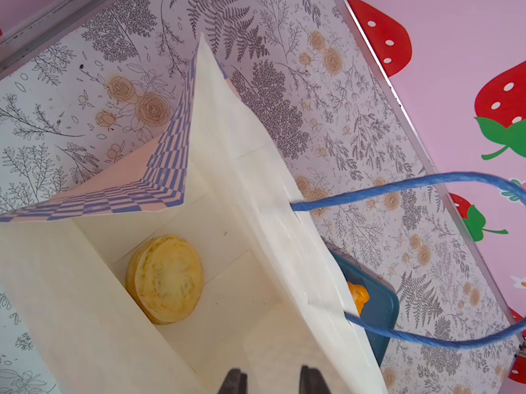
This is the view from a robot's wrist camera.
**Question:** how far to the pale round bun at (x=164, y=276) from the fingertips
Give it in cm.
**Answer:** 28.3 cm

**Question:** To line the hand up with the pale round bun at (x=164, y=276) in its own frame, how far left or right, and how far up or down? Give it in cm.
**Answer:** 12.5 cm left; 13.9 cm down

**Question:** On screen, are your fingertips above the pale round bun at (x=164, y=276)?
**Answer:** no

